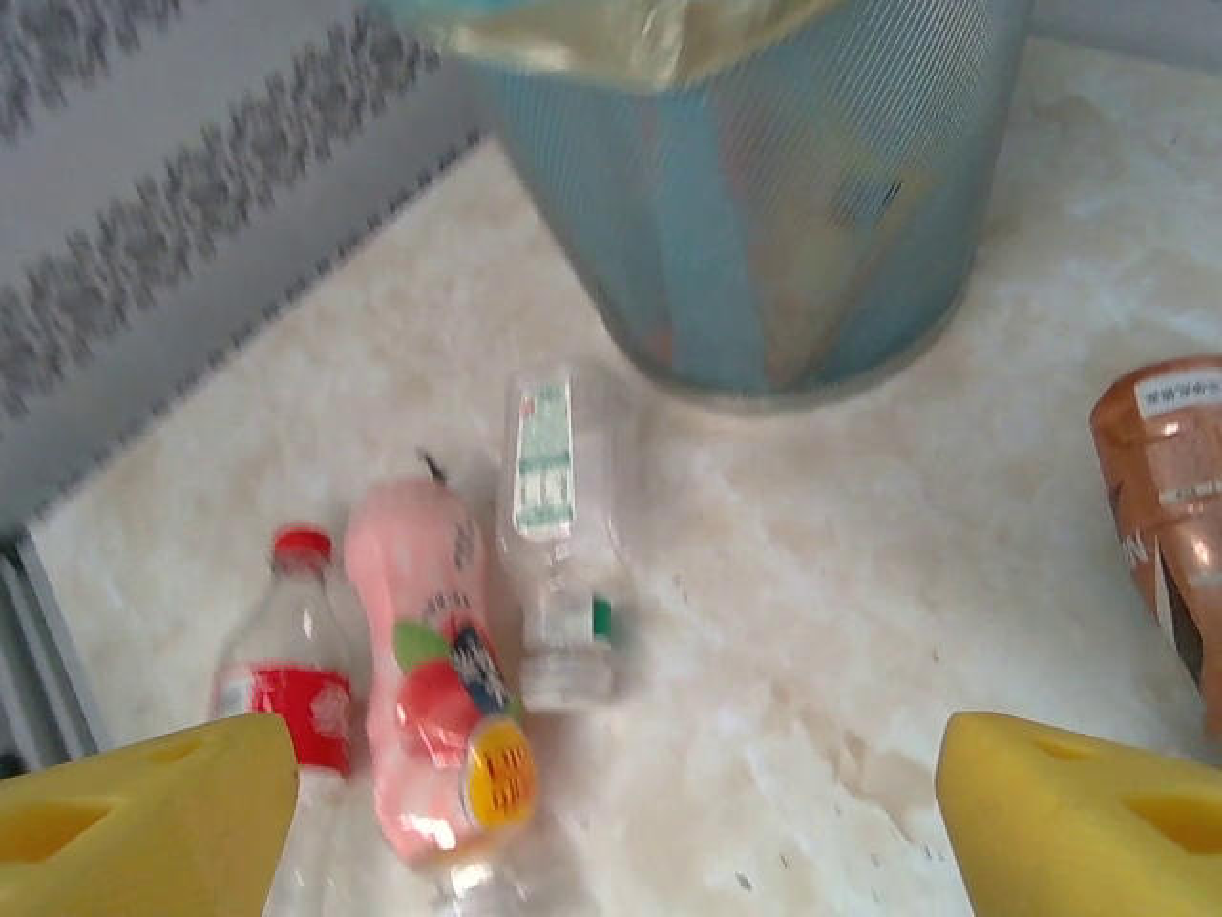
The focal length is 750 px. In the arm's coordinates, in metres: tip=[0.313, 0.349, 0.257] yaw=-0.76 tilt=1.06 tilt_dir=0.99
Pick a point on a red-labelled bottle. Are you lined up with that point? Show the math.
Red-labelled bottle: pixel (296, 669)
Where the gripper would land if lowered vertically: (803, 886)
Gap right in the image ≈ -0.211 m
Gap up in the image ≈ 0.088 m
Image right, in the arm's axes = (cos(yaw), sin(yaw)) = (cos(-0.76), sin(-0.76)) = (0.725, -0.689)
Image up, in the arm's axes = (-sin(yaw), cos(yaw)) = (0.689, 0.725)
Move = gap right · image right + gap up · image up = -0.211 · (0.725, -0.689) + 0.088 · (0.689, 0.725) = (-0.092, 0.209) m
Goal = tip + move = (0.313, 0.349) + (-0.092, 0.209) = (0.221, 0.558) m
Distance to move = √((-0.092)² + 0.209²) = 0.228 m
Lined up (within 0.02 m)? 0.228 ≥ 0.02, so no
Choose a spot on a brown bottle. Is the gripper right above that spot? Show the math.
Brown bottle: pixel (1169, 518)
Where the gripper would land if lowered vertically: (803, 886)
Gap right in the image ≈ 0.150 m
Gap up in the image ≈ 0.109 m
Image right, in the arm's axes = (cos(yaw), sin(yaw)) = (cos(-0.76), sin(-0.76)) = (0.725, -0.689)
Image up, in the arm's axes = (-sin(yaw), cos(yaw)) = (0.689, 0.725)
Move = gap right · image right + gap up · image up = 0.150 · (0.725, -0.689) + 0.109 · (0.689, 0.725) = (0.184, -0.024) m
Goal = tip + move = (0.313, 0.349) + (0.184, -0.024) = (0.497, 0.325) m
Distance to move = √(0.184² + (-0.024)²) = 0.186 m
Lined up (within 0.02 m)? 0.186 ≥ 0.02, so no
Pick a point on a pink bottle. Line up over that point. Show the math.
Pink bottle: pixel (430, 690)
Where the gripper would land if lowered vertically: (803, 886)
Gap right in the image ≈ -0.133 m
Gap up in the image ≈ 0.068 m
Image right, in the arm's axes = (cos(yaw), sin(yaw)) = (cos(-0.76), sin(-0.76)) = (0.725, -0.689)
Image up, in the arm's axes = (-sin(yaw), cos(yaw)) = (0.689, 0.725)
Move = gap right · image right + gap up · image up = -0.133 · (0.725, -0.689) + 0.068 · (0.689, 0.725) = (-0.050, 0.141) m
Goal = tip + move = (0.313, 0.349) + (-0.050, 0.141) = (0.263, 0.490) m
Distance to move = √((-0.050)² + 0.141²) = 0.150 m
Lined up to begin with (within 0.02 m)? 0.150 ≥ 0.02, so no
